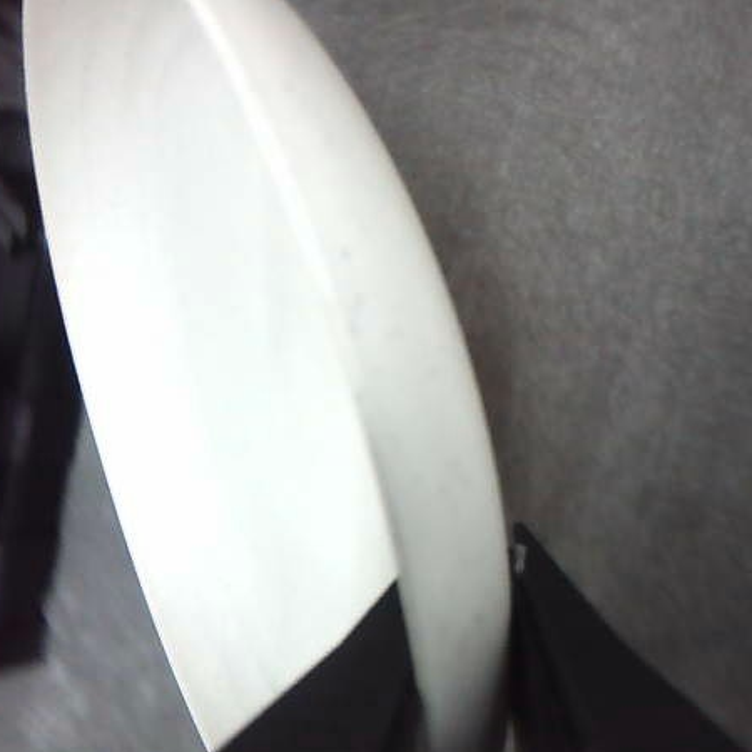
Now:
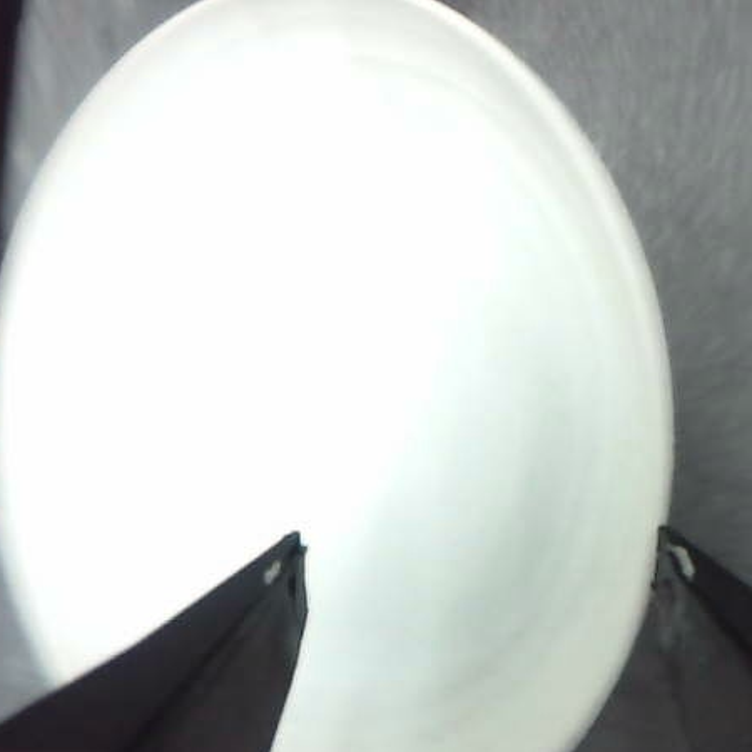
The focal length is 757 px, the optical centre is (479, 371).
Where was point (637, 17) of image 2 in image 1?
out of view
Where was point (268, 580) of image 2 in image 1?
on the gripper
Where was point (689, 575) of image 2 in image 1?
on the gripper
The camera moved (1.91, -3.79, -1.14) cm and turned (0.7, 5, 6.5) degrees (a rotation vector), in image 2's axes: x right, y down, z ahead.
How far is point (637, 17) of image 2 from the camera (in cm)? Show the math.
Match in image 1: out of view, so can't triangulate
Estimated depth ≈ 16.6 cm
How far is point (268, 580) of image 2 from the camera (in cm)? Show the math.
Match in image 1: it moves with the camera, so can't triangulate
Estimated depth ≈ 10.4 cm
